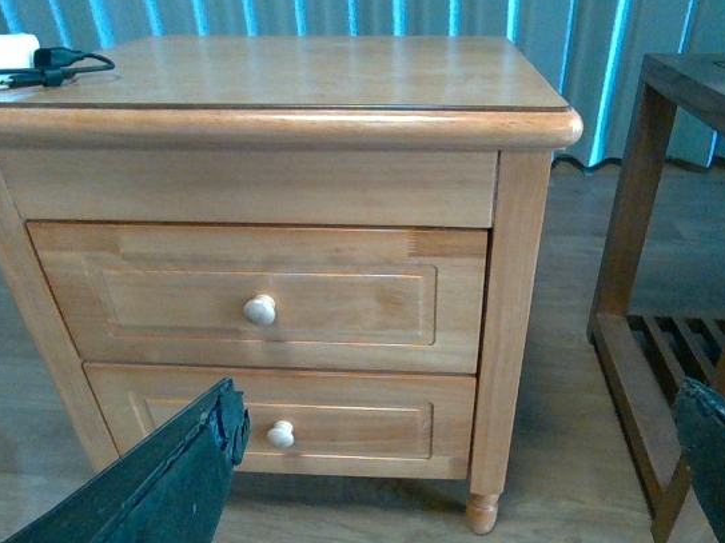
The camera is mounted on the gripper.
Can you estimate how long the drawer seen at (367, 299) is?
The longest visible dimension of the drawer seen at (367, 299) is 369 mm.
What is the direct line distance between the round pale knob seen at (261, 306) and the drawer seen at (367, 299)?
The vector from the round pale knob seen at (261, 306) to the drawer seen at (367, 299) has a length of 87 mm.
Estimate depth: the drawer seen at (367, 299).
The drawer seen at (367, 299) is at a depth of 443 mm.
